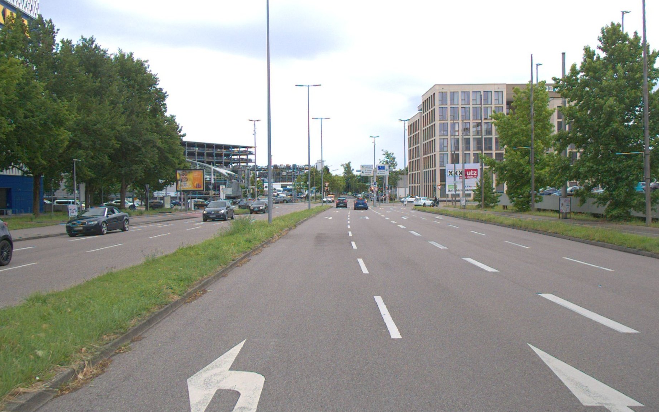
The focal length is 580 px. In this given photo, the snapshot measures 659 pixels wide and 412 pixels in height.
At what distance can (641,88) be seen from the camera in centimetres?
3015

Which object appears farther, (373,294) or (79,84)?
(79,84)

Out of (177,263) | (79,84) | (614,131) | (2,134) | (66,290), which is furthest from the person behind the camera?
(79,84)

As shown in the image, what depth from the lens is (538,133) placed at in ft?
154

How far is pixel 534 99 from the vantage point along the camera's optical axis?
47.3 metres

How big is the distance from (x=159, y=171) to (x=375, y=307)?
71681 millimetres

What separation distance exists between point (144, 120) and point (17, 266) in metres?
53.8

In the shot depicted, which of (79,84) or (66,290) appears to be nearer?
(66,290)

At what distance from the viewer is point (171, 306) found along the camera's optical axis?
775cm

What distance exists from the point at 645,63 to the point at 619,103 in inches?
111

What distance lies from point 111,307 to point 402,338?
10.7ft

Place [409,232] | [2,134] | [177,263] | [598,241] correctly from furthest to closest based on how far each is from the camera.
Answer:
[2,134] > [409,232] > [598,241] > [177,263]

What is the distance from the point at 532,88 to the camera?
46.9 m

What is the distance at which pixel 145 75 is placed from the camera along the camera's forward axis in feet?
235

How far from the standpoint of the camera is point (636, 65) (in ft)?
100

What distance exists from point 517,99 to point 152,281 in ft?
148

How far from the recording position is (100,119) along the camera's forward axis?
5099 centimetres

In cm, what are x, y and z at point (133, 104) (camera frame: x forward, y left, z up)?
(6470, 2178, 1073)

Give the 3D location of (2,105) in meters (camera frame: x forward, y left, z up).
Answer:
(36.96, 20.67, 6.05)

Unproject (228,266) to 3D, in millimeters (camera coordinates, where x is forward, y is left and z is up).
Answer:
(12135, 2104, -1212)

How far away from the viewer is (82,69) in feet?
177

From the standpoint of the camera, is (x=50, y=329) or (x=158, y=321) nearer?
(x=50, y=329)

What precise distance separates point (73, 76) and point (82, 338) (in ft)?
167
